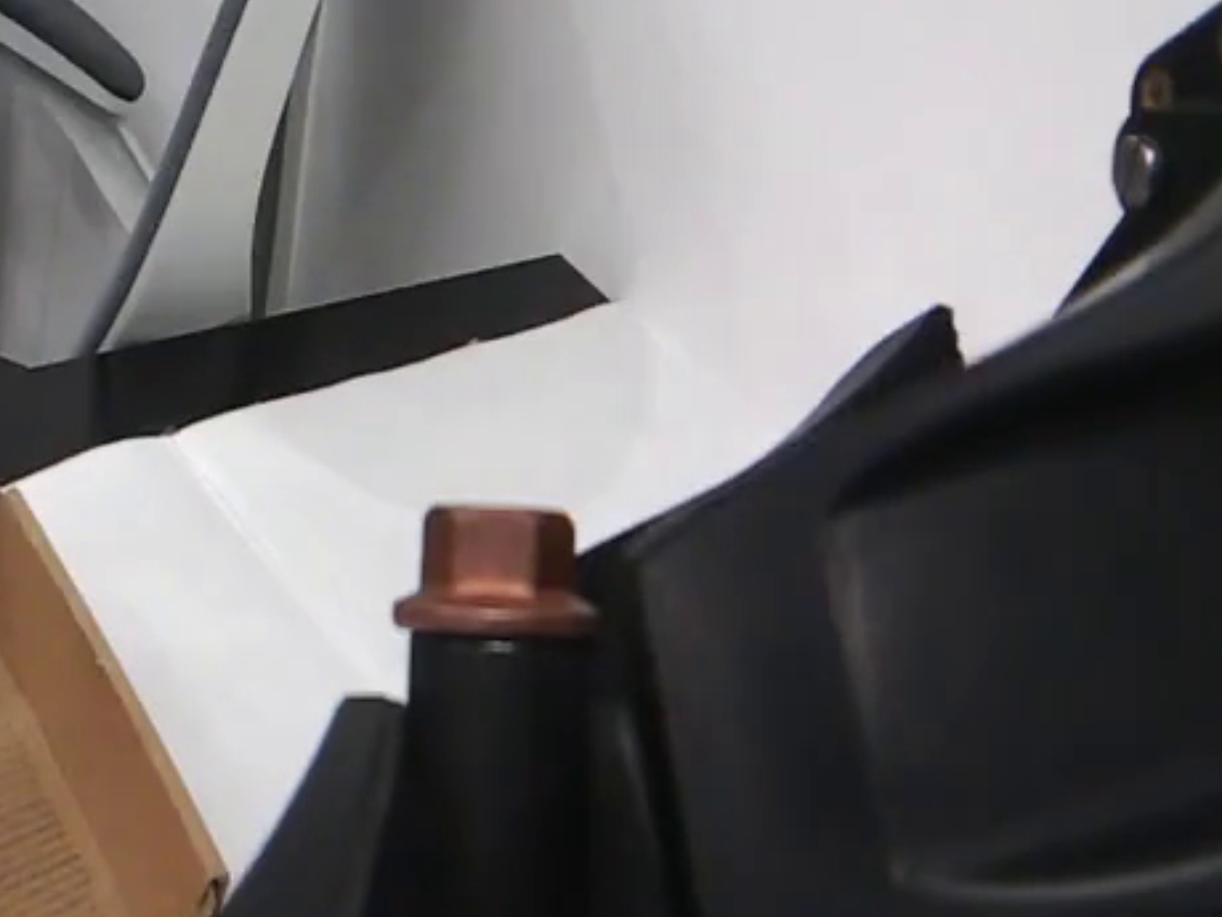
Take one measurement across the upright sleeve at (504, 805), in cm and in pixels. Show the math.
Physical size ≈ 1.4 cm
Edge pixels: (402, 805), (585, 805)
Size in the image = 585 - 402 = 183 px
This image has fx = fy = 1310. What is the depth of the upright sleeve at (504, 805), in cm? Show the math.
Depth = focal length × physical size / size in the image = 1310 × 1.4 / 183 = 10.0 cm
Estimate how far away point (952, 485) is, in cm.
7.9
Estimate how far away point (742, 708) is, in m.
0.085
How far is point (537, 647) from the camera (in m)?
0.101
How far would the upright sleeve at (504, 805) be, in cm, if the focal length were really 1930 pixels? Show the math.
Depth = focal length × physical size / size in the image = 1930 × 1.4 / 183 = 14.8 cm
